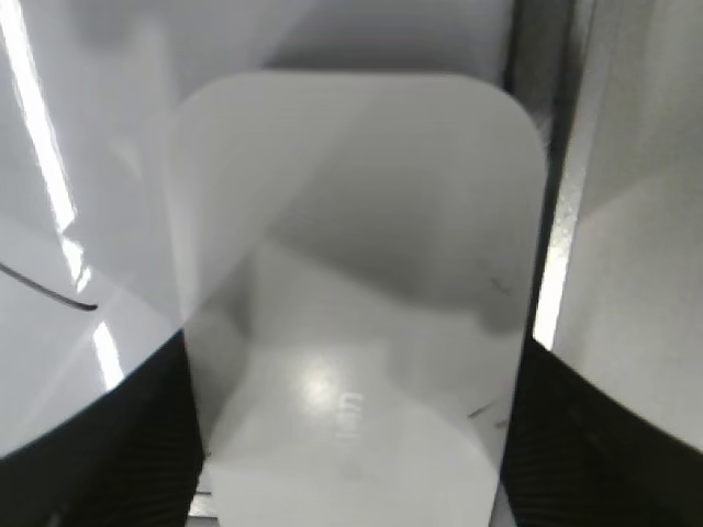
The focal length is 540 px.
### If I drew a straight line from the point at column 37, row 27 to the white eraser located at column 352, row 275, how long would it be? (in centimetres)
7.8 centimetres

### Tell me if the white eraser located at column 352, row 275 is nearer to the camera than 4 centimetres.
no

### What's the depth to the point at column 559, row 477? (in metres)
0.082 metres

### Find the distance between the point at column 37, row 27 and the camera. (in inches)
4.1 inches

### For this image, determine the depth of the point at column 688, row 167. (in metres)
0.118 metres

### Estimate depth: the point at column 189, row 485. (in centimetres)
10.1 centimetres

